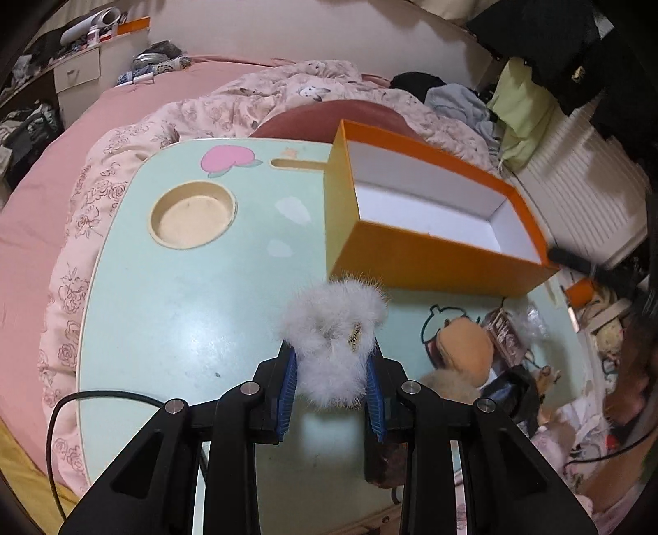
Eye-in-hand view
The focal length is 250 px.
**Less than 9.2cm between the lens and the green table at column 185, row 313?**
nope

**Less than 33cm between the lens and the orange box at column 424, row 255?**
yep

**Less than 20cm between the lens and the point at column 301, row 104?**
nope

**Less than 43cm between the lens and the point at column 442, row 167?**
yep

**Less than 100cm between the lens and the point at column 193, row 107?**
yep

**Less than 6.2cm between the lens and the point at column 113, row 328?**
nope

